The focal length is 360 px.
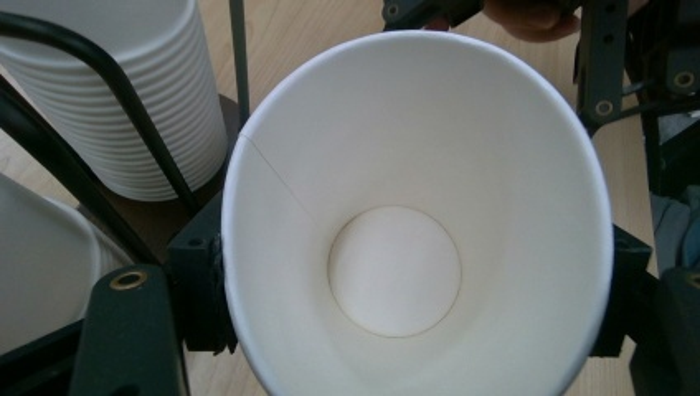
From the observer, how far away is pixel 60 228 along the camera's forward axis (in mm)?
121

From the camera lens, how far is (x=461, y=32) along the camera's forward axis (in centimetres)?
33.7

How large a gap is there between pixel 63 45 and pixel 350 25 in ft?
0.853

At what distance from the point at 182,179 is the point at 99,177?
62 mm

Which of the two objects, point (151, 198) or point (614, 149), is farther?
point (614, 149)

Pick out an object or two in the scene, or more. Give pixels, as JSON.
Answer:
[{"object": "cup", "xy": [413, 223]}]

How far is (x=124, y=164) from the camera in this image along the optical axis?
0.557 ft

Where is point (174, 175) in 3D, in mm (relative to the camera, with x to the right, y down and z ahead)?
(-80, -10, 163)

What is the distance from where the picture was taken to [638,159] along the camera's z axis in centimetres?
29.4

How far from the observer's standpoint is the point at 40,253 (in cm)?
10.9

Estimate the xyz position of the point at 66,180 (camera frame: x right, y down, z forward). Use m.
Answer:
(-0.082, -0.005, 0.103)

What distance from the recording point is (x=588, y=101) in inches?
5.07

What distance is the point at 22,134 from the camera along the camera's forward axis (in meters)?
0.089

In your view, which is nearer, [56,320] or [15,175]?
[56,320]

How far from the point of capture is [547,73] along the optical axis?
32.8 centimetres

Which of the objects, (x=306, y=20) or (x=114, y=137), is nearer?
(x=114, y=137)

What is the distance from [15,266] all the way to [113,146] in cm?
7.2

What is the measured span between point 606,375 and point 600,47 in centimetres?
18.3
